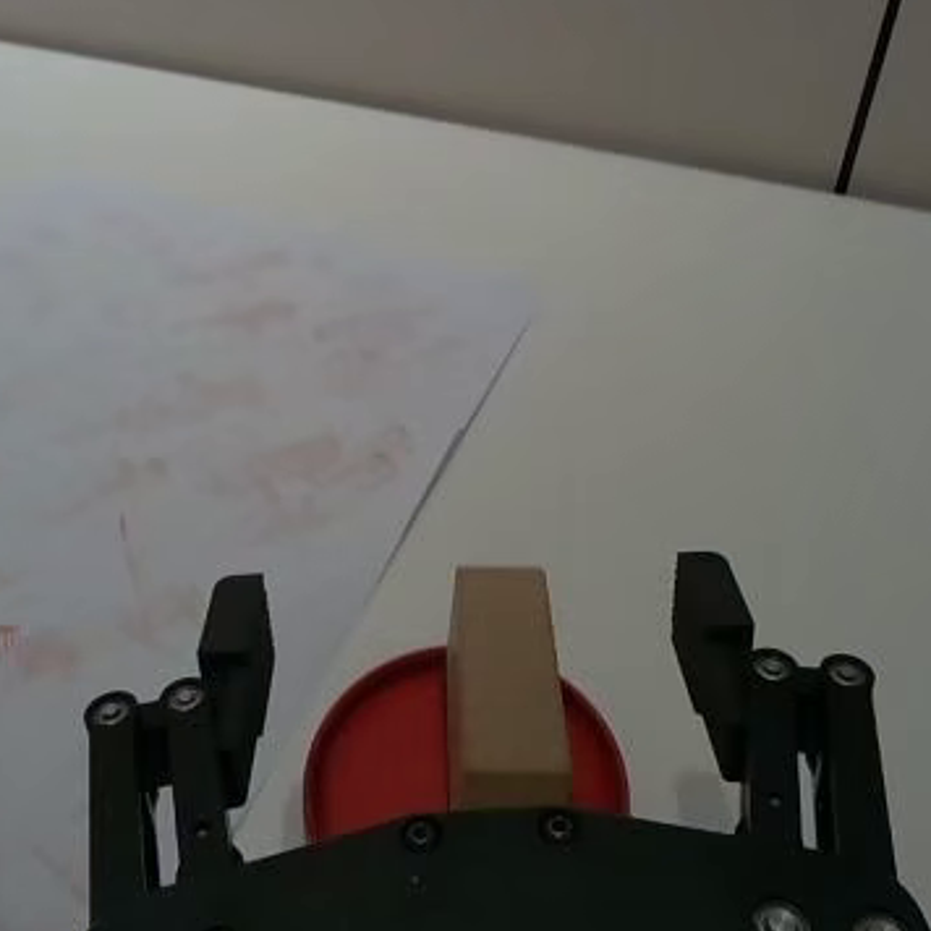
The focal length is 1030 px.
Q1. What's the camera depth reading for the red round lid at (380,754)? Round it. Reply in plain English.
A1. 21 cm or so.

